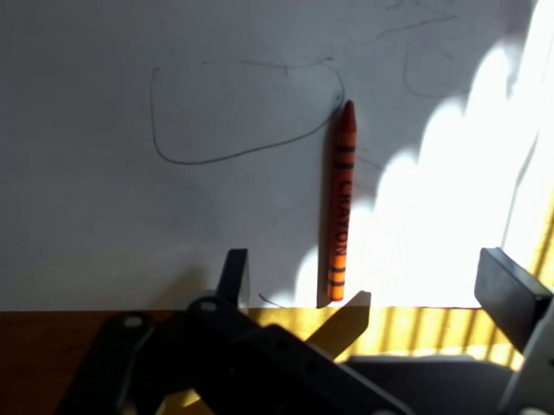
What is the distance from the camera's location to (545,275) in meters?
0.207

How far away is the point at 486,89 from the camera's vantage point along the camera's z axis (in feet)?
0.556

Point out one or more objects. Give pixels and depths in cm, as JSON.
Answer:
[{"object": "red-orange crayon", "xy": [342, 207], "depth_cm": 16.8}]

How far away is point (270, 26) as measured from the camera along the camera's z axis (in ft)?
0.479

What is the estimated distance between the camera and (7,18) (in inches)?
5.17

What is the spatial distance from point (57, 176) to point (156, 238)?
0.040 meters

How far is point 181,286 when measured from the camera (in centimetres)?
17.1

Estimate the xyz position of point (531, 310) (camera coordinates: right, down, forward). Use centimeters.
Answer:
(7.6, 3.1, 12.4)

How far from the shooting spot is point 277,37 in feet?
0.484

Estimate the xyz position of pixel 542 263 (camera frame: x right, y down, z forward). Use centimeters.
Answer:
(12.9, 2.7, 20.4)

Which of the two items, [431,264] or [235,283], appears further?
[431,264]

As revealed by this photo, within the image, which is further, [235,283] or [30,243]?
[30,243]

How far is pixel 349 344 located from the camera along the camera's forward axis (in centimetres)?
19.6

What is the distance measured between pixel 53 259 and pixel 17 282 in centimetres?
1.6

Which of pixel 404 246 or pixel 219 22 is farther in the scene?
pixel 404 246

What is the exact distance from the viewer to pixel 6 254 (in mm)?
154

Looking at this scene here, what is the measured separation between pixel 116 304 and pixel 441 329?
0.150 meters

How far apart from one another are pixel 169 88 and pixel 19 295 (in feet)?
0.312
